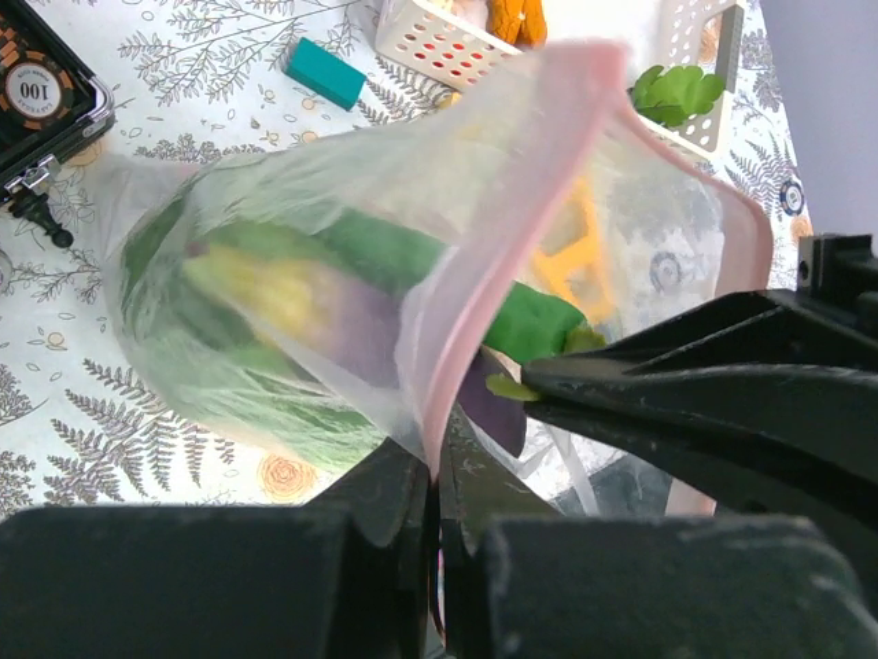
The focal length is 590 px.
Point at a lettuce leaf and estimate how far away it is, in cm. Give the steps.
Location: (679, 94)
Opposite edges: (640, 76), (710, 111)
Apparent span = √((710 − 640)² + (111 − 76)²) = 78 px
True span ≈ 6.5 cm
Distance = focal length × true span / apparent span = 590 × 6.5 / 78 = 49.2 cm
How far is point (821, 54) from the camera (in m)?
0.63
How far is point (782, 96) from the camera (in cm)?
67.5
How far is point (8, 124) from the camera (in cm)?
31.6
